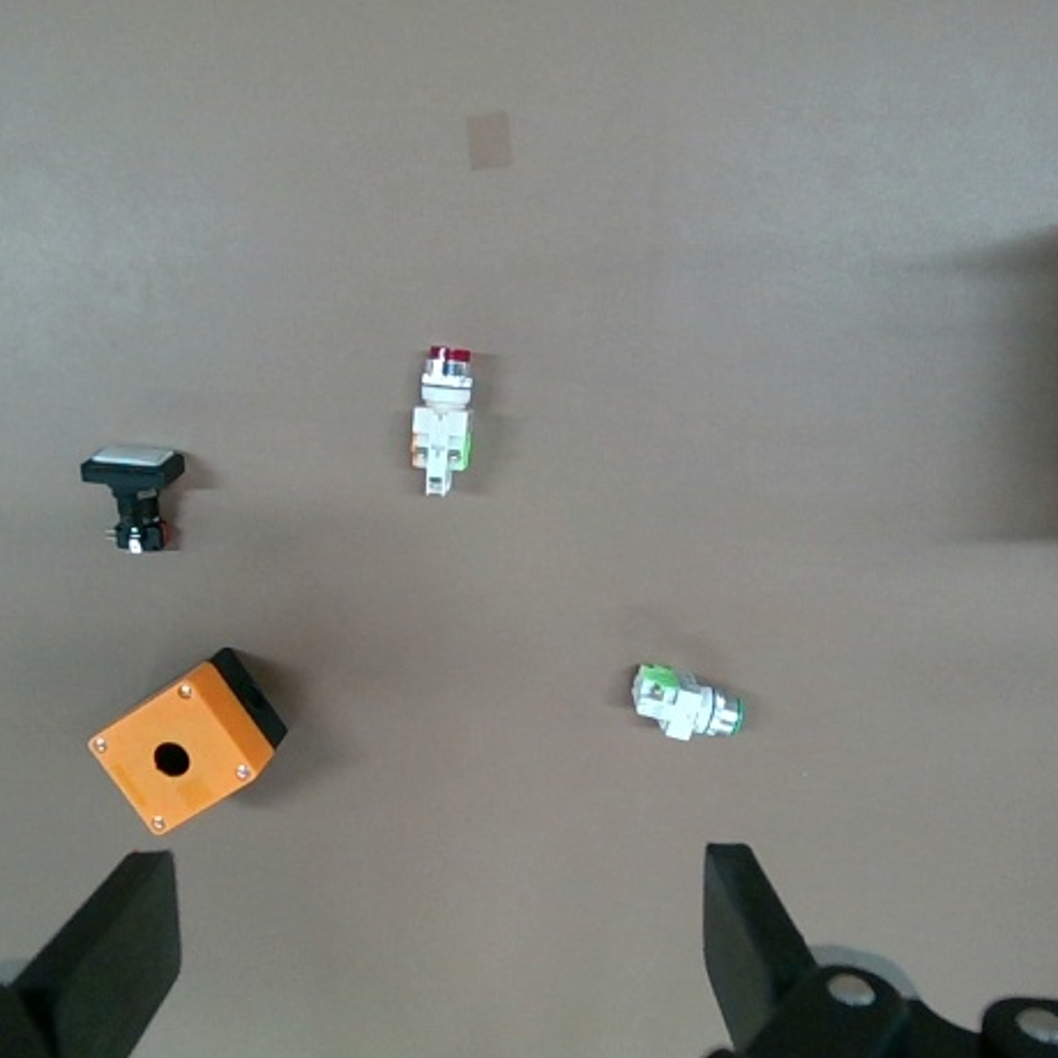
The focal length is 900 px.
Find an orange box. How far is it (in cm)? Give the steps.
Location: (206, 734)
Opposite edges: (158, 694), (227, 795)
Span in pixels = sqrt((227 - 158)^2 + (795 - 694)^2) = 122 px
Actual span ≈ 7.1 cm
Distance from the camera = focal length * actual span / span in pixels = 900 * 7.1 / 122 = 52.4 cm
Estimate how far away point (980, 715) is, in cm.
55.1
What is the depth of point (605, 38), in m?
0.49
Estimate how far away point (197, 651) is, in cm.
57.5
